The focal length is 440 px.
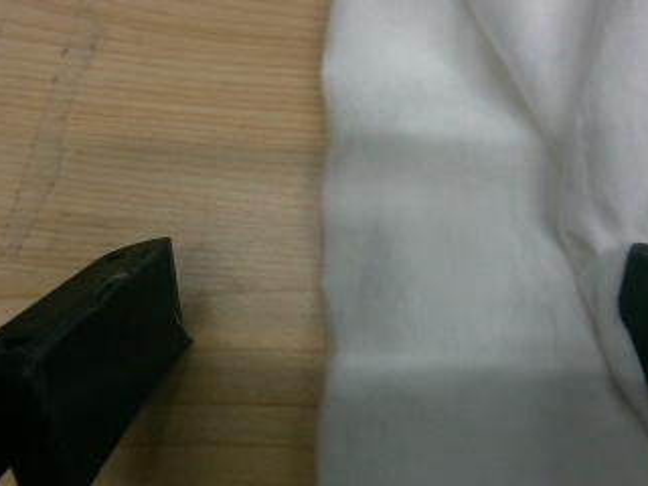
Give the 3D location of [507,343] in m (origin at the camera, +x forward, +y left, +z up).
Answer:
(0.083, -0.036, -0.020)

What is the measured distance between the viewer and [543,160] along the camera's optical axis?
0.10 metres

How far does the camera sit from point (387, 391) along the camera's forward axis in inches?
3.24

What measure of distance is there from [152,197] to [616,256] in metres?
0.11

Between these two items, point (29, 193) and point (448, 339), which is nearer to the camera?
point (448, 339)

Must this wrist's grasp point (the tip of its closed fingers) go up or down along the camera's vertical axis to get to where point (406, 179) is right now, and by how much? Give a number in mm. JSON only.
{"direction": "up", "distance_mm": 21}

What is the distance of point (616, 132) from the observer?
0.09m

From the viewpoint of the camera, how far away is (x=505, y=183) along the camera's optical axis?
93 mm

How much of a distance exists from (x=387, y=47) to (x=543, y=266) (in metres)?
0.08

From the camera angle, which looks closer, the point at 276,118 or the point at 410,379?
the point at 410,379

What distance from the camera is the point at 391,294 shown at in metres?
0.09

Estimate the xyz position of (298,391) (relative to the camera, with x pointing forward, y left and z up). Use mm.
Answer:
(96, 5, -32)

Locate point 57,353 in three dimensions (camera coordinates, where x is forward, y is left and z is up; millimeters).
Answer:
(61, 35, -15)

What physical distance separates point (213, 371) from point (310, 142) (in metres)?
0.06

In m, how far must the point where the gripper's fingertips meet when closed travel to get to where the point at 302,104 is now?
0.05

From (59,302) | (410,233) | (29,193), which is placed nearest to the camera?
(59,302)

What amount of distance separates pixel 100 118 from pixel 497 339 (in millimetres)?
114

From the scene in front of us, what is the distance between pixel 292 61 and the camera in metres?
0.13

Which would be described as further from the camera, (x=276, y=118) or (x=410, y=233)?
(x=276, y=118)

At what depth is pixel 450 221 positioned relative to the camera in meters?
0.09

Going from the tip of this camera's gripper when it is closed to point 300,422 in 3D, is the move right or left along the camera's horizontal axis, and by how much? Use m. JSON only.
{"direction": "left", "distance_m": 0.022}

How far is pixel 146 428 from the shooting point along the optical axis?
100 mm

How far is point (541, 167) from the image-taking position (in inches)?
3.71

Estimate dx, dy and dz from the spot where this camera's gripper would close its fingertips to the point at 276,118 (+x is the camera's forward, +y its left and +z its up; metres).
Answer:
(0.006, 0.030, 0.041)

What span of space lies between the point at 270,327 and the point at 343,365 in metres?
0.03

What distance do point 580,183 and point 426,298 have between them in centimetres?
4.2

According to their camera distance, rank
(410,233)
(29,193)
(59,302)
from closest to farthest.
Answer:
1. (59,302)
2. (410,233)
3. (29,193)
